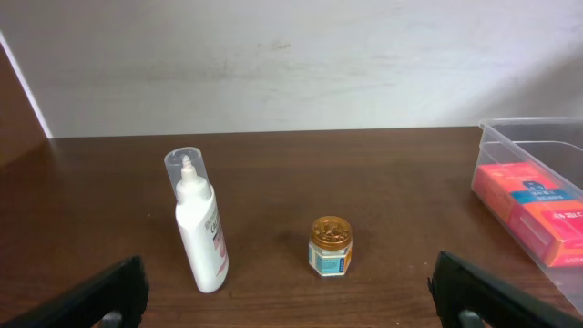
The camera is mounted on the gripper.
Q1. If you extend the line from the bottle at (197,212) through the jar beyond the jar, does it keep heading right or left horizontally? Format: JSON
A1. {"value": "right"}

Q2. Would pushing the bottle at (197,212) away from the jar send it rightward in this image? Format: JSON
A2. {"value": "no"}

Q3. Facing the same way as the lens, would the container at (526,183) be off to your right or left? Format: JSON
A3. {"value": "right"}

